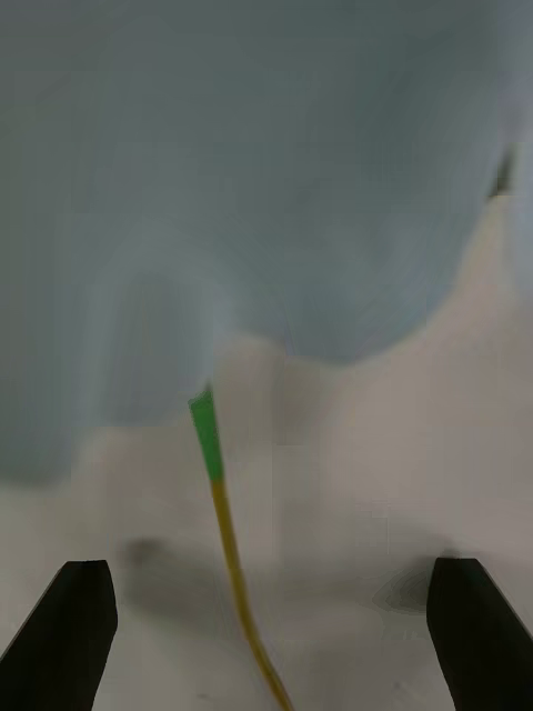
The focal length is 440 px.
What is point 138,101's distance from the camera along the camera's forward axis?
0.280 ft

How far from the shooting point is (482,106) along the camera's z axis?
0.08 m

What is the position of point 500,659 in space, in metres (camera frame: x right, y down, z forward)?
(0.043, 0.054, 0.077)

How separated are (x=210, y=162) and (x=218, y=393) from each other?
0.156 ft

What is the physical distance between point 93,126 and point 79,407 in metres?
0.06

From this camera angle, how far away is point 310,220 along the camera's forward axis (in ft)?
0.28

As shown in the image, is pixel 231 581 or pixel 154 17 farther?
pixel 231 581

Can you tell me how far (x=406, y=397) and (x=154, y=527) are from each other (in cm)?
6.6

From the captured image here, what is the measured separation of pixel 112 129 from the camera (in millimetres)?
87

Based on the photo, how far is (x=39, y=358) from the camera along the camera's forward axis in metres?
0.10

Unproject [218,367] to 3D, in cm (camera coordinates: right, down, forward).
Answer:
(-0.9, 0.2, 9.4)

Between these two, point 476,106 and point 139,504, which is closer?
point 476,106

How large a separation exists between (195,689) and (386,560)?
0.208ft

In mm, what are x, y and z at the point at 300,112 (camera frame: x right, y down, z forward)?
(7, -46, 82)

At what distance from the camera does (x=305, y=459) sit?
0.10 metres

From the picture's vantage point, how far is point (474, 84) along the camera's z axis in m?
0.08

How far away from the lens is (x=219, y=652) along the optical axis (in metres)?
0.11

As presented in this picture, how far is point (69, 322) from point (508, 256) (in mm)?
92

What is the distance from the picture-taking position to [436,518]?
0.10 m

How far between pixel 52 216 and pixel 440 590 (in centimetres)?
11.8

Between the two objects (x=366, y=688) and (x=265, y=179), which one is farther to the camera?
(x=366, y=688)
